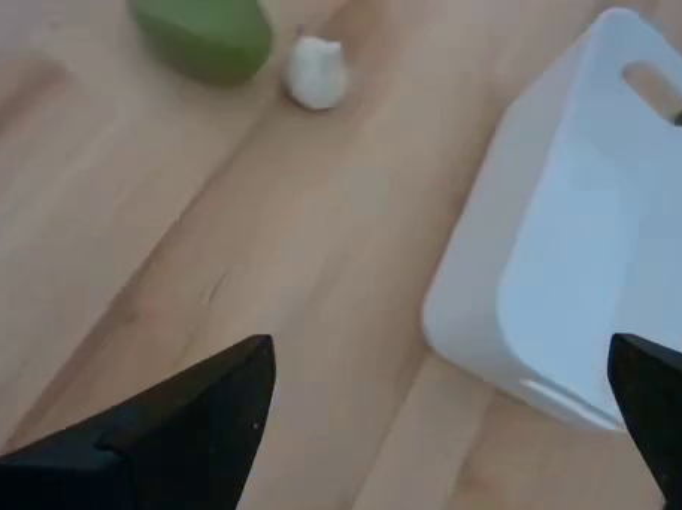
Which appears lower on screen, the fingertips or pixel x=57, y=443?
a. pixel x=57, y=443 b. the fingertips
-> a
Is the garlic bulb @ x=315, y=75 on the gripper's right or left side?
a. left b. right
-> a
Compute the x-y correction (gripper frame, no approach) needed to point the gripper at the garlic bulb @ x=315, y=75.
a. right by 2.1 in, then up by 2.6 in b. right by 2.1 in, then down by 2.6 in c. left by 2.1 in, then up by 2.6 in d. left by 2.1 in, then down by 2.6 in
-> c
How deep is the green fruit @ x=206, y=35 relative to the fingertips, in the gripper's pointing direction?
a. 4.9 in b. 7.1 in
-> a
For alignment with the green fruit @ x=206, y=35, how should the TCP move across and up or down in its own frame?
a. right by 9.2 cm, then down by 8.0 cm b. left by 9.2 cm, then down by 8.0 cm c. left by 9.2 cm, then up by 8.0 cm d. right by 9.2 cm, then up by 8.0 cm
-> c
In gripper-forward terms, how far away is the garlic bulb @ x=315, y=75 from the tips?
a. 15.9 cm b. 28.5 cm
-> a
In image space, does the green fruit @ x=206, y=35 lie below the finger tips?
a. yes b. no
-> b
